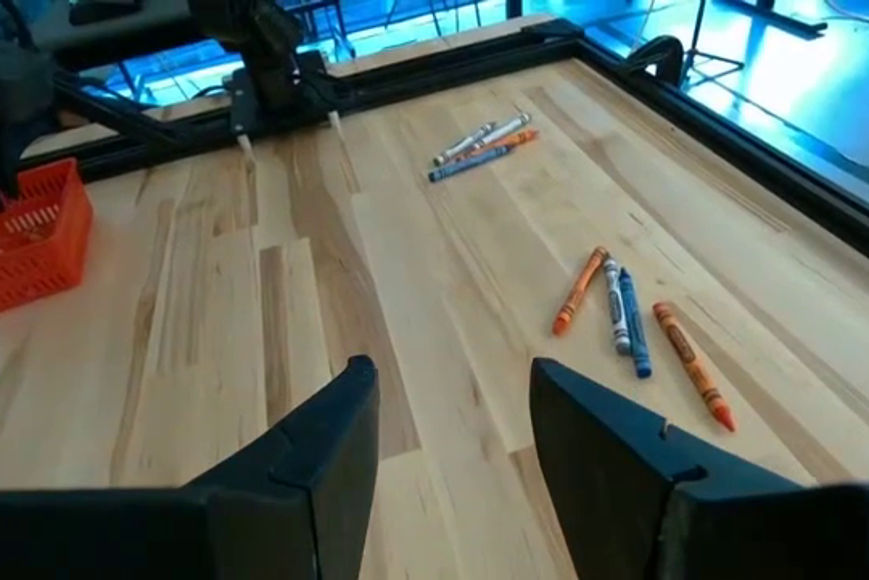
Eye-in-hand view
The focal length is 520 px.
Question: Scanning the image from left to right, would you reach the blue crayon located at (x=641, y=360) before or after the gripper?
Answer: after

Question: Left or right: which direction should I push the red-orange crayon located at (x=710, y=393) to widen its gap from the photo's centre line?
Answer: right

